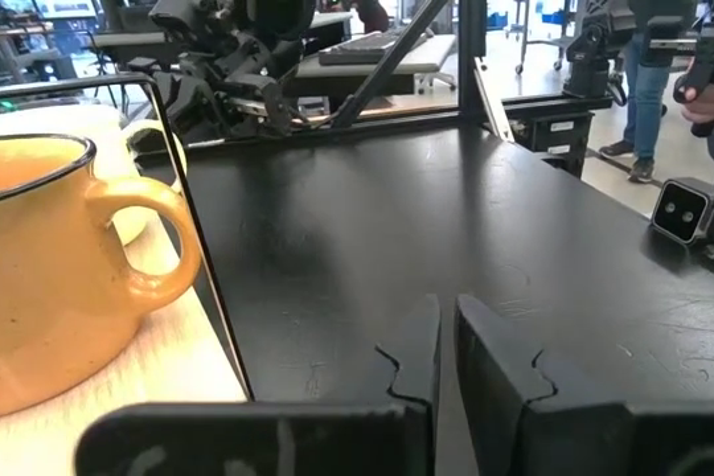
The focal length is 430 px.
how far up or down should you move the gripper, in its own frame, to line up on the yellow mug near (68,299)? 31 mm down
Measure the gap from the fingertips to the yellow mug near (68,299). Around 176 mm
